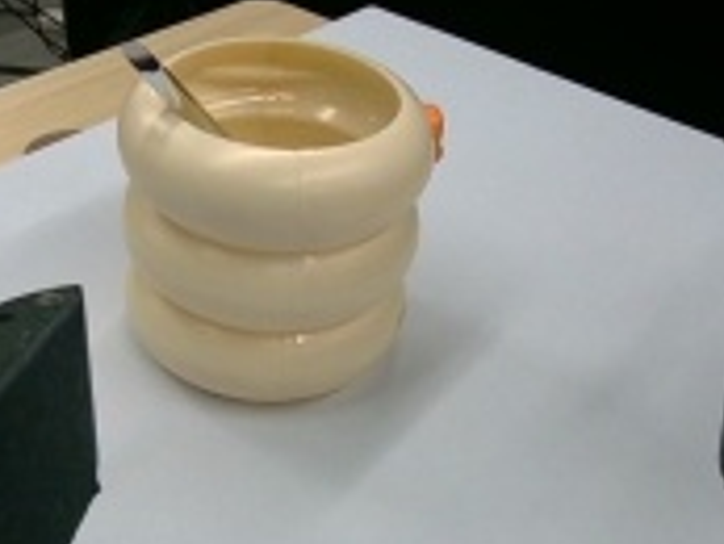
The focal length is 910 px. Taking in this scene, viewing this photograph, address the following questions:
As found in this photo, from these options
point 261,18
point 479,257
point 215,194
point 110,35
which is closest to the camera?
point 215,194

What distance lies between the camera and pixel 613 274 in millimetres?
409

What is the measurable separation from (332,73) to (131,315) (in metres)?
0.11

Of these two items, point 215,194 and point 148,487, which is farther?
point 148,487

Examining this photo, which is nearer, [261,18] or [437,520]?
[437,520]

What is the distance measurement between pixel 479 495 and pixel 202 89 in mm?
169

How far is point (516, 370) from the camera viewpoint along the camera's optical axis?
0.35 meters

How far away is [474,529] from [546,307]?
0.12 m

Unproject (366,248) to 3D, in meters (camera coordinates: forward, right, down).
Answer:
(0.287, 0.001, -0.007)

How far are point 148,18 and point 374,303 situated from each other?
4.234 ft

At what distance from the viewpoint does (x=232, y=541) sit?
0.27 m

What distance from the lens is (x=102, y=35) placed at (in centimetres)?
147.7

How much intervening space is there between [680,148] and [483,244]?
170mm

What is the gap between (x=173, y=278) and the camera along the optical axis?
0.939 ft

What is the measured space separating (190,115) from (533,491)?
0.16 m

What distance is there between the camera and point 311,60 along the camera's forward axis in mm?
324

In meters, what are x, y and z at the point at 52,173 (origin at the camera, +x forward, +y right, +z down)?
(0.412, -0.142, -0.045)

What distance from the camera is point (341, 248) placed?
0.918 feet

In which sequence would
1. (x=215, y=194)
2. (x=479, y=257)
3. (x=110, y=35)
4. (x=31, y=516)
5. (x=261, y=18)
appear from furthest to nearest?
(x=110, y=35) > (x=261, y=18) > (x=479, y=257) > (x=215, y=194) > (x=31, y=516)

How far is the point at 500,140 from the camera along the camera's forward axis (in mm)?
495

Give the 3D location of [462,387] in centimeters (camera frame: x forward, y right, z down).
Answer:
(33.8, 3.7, 4.3)

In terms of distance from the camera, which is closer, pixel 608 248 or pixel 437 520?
pixel 437 520

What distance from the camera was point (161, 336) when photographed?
0.31 m
